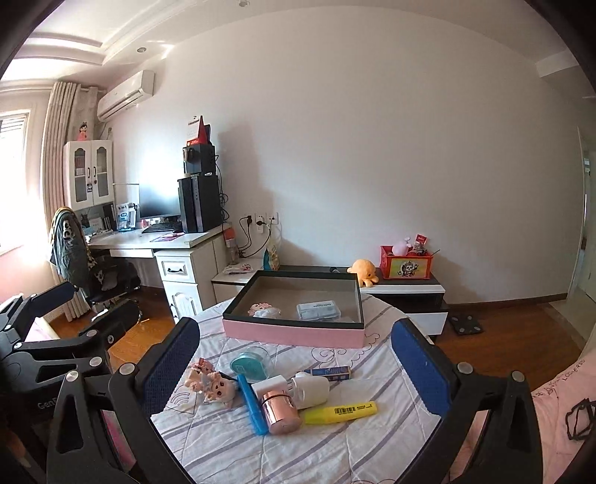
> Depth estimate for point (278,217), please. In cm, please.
Approximately 160.7 centimetres.
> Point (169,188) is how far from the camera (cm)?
Approximately 152.6 centimetres.
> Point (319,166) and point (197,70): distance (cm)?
Approximately 139.5 centimetres.
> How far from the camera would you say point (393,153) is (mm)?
Approximately 1336 millimetres.
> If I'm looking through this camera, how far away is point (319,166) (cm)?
Approximately 145.6 centimetres.
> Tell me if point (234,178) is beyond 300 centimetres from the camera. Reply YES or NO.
NO.
